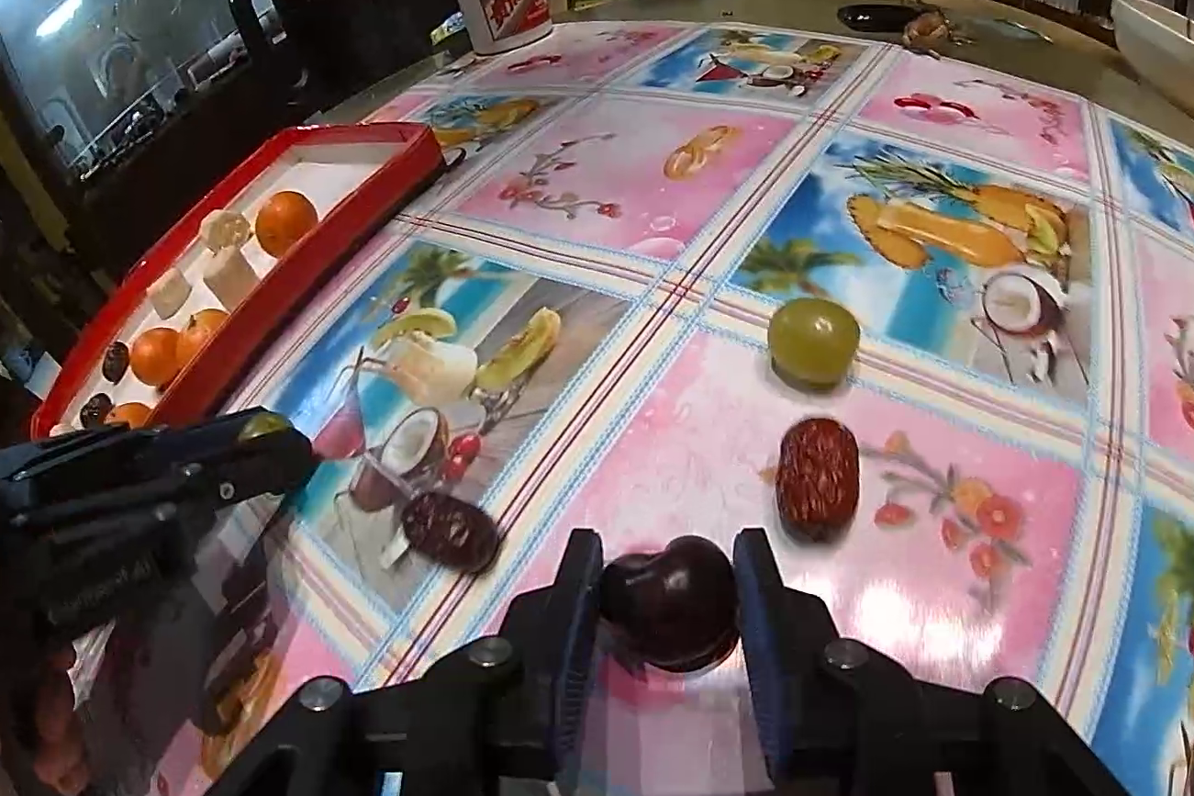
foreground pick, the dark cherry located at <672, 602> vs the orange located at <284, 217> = The dark cherry
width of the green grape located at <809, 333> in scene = 25 mm
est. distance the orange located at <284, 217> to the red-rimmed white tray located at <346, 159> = 110 mm
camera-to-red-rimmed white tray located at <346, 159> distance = 308 mm
